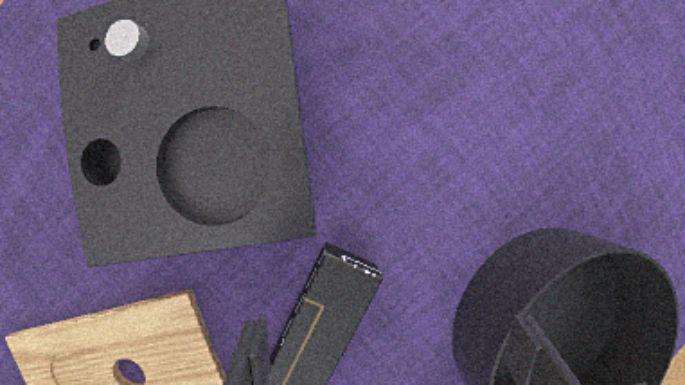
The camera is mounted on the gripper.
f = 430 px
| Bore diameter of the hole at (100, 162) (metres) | 0.020 |
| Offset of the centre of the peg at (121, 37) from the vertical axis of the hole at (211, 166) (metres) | 0.063 |
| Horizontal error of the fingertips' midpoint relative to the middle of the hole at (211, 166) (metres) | 0.076 |
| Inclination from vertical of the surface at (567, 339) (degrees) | 90 |
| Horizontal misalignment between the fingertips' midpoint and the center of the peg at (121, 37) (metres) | 0.137 |
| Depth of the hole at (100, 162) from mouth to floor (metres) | 0.018 |
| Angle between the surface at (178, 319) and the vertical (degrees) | 90 |
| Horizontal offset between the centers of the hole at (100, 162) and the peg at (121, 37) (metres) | 0.051 |
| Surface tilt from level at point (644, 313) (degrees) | 89 |
